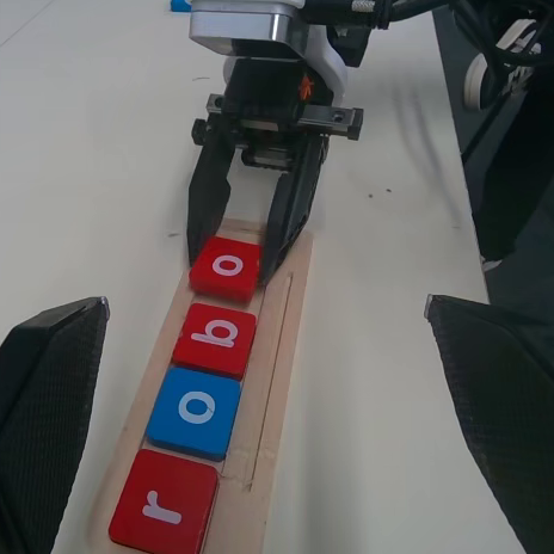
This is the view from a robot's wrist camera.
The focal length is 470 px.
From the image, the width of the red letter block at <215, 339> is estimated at 3 centimetres.
